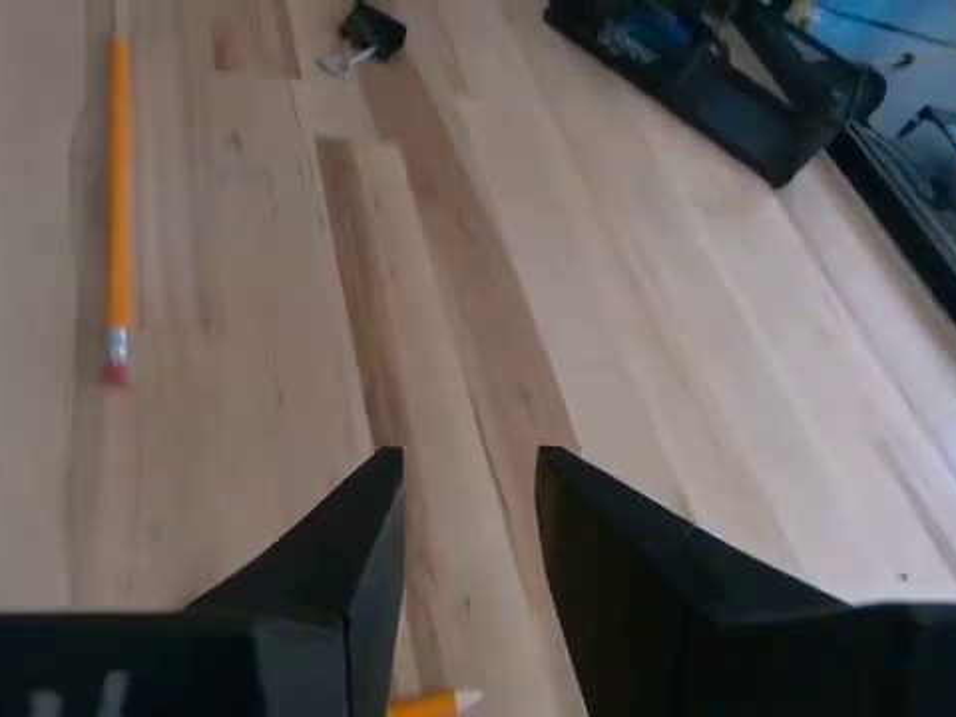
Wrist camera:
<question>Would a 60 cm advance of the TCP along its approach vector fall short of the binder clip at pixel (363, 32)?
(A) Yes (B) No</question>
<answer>B</answer>
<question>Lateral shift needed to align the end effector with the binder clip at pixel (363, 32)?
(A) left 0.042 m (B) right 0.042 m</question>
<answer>A</answer>
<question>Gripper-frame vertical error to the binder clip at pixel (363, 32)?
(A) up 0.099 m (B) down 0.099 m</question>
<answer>A</answer>
